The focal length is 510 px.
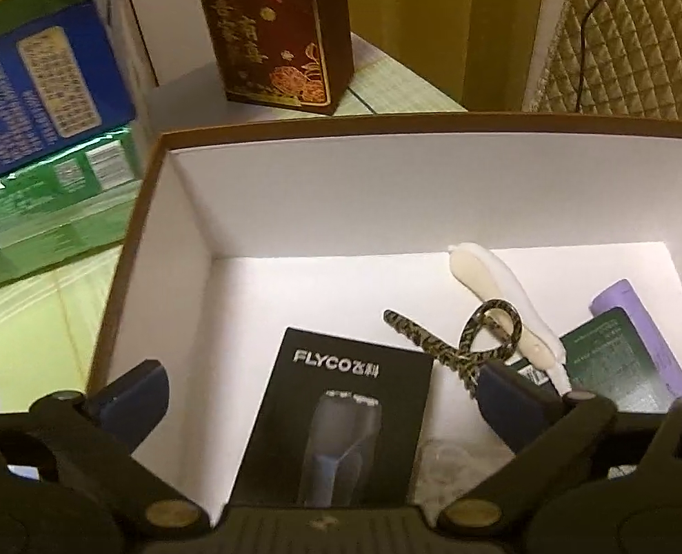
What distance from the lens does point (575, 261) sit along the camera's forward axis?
12.86 inches

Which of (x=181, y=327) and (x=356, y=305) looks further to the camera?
(x=356, y=305)

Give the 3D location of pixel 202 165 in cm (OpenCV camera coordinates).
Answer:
(-7.4, -5.9, 26.4)

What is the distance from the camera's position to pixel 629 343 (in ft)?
0.828

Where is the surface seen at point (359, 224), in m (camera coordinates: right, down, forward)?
(0.011, -0.031, 0.309)

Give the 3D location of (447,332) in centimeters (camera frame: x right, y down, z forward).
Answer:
(6.4, 3.4, 30.6)

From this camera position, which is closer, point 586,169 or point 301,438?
point 301,438

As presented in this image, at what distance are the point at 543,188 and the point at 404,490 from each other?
7.31 inches

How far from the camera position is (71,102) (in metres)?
0.253

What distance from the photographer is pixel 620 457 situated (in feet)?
0.276

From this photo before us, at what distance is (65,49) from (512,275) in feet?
0.932

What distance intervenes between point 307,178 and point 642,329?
21.4 centimetres

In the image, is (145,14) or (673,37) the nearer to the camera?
(673,37)

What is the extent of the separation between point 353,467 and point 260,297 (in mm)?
138

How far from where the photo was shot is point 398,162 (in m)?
0.267

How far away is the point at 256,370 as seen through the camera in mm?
300

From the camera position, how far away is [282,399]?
24.3cm

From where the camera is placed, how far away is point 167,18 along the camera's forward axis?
3.068 feet

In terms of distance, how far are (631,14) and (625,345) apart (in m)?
0.563

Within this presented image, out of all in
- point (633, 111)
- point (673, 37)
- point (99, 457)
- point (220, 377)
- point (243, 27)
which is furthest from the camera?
point (633, 111)

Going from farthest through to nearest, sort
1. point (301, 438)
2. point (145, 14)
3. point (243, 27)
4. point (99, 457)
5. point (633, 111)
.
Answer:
point (145, 14) > point (633, 111) > point (243, 27) > point (301, 438) > point (99, 457)

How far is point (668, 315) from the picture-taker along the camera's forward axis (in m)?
0.300

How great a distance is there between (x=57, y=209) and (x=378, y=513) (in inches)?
12.31
